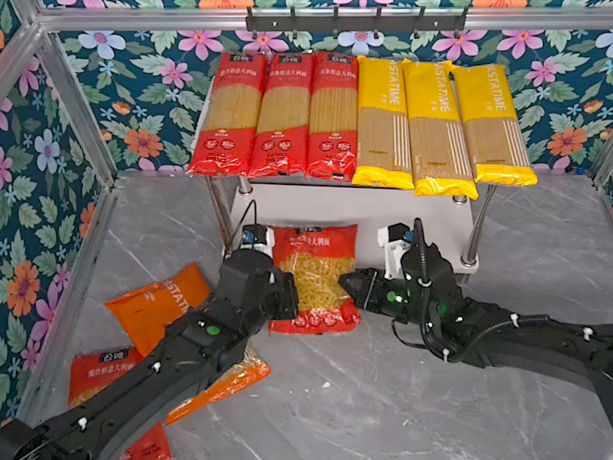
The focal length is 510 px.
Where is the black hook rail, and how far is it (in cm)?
(294, 24), 93.5 cm
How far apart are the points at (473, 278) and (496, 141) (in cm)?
37.5
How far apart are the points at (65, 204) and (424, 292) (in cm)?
82.7
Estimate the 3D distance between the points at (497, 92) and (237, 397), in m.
0.671
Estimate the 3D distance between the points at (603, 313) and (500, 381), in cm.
26.9
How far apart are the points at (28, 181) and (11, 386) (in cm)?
37.4
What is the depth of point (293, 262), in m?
0.866
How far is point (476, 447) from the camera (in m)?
0.845
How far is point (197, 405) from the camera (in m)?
0.868
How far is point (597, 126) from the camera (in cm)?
116.6
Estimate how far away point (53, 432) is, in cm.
44.9
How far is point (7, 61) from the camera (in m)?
0.862
